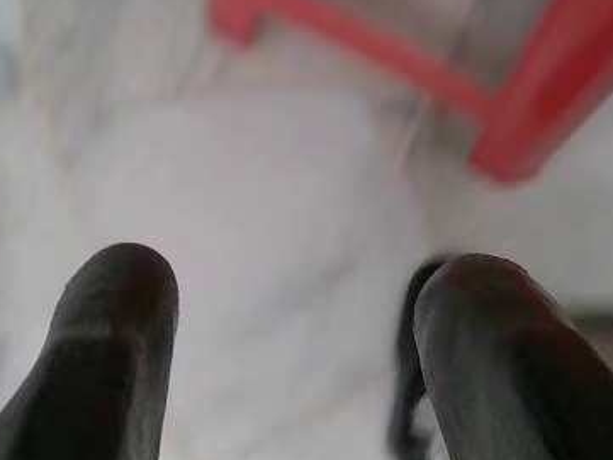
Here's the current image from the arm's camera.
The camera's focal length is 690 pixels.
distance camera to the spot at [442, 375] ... 9.8 cm
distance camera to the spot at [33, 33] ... 64.3 cm
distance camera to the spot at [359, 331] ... 60.9 cm
